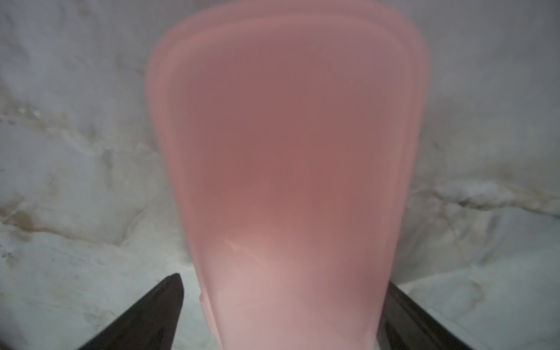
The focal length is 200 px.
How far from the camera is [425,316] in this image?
6.6 cm

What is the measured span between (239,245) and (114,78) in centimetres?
7.8

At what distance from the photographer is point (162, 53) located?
0.066 meters

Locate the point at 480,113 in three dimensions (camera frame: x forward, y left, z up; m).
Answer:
(0.062, -0.065, 0.018)

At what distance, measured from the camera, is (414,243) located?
8.3cm

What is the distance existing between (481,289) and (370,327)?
53mm

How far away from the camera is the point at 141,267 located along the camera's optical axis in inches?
4.29

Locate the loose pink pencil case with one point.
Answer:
(288, 152)

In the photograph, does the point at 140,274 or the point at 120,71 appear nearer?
the point at 120,71

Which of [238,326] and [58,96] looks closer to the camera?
[58,96]

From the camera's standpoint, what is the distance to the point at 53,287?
0.412 ft

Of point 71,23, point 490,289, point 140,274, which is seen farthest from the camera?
point 140,274

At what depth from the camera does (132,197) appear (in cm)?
9.0

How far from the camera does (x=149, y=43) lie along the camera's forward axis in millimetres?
65

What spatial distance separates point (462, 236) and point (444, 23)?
7.2 centimetres

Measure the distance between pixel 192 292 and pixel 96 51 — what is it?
0.371ft

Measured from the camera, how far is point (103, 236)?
0.102 metres

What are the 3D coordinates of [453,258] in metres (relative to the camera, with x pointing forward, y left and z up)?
(0.083, -0.076, -0.033)
